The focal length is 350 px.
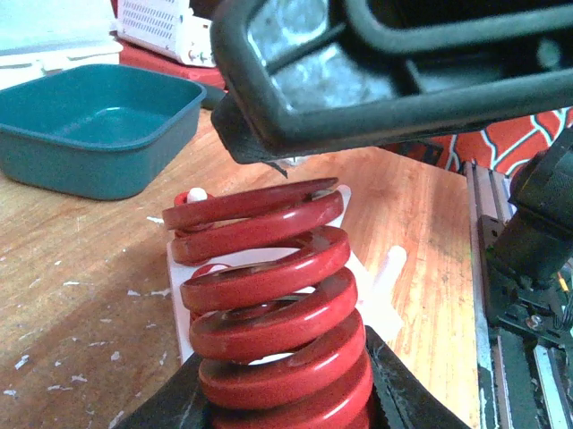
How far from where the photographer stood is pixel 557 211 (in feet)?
0.965

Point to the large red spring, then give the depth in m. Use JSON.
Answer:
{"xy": [269, 295], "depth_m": 0.063}

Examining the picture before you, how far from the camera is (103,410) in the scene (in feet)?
0.616

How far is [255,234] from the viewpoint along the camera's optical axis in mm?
64

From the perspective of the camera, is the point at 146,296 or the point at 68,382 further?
the point at 146,296

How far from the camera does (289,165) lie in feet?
1.564

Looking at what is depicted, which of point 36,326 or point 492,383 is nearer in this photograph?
point 36,326

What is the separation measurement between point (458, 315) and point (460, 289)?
3.8 cm

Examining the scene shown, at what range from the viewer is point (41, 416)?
0.180m

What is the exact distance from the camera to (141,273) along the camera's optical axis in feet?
0.888

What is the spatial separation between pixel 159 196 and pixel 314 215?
328 millimetres

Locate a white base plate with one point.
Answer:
(389, 299)

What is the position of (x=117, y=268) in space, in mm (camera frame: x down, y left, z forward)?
(39, 136, 270)

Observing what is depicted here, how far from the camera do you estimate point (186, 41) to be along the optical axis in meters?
0.589

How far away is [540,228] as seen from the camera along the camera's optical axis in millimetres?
316

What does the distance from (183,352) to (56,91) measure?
0.355 metres

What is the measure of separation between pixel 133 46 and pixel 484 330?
28.96 inches

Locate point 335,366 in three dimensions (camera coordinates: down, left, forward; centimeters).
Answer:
(2.6, -0.7, 6.1)
